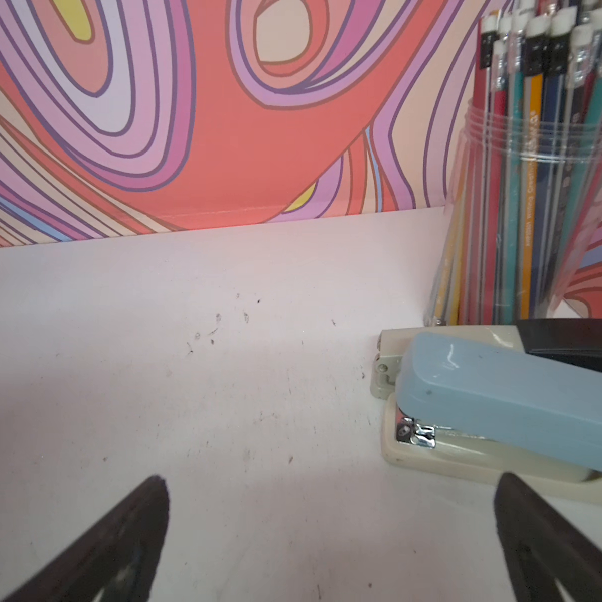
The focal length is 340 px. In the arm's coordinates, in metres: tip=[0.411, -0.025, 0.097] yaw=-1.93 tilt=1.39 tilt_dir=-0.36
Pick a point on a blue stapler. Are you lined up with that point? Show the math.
Blue stapler: pixel (492, 410)
Where the gripper would land, going straight down: (334, 597)
Error right in the picture ≈ 0.072 m
Error up in the picture ≈ 0.050 m
Picture right, in the arm's axes = (cos(yaw), sin(yaw)) = (cos(-1.93), sin(-1.93)) = (-0.352, -0.936)
Picture up, in the arm's axes = (-sin(yaw), cos(yaw)) = (0.936, -0.352)
Move = error right × picture right + error up × picture up = 0.072 × (-0.352, -0.936) + 0.050 × (0.936, -0.352) = (0.021, -0.085) m
Target = tip + move = (0.411, -0.025) + (0.021, -0.085) = (0.432, -0.110) m
Length of the move = √(0.021² + (-0.085)²) = 0.088 m
Lined up (within 0.02 m)? 0.088 ≥ 0.02, so no
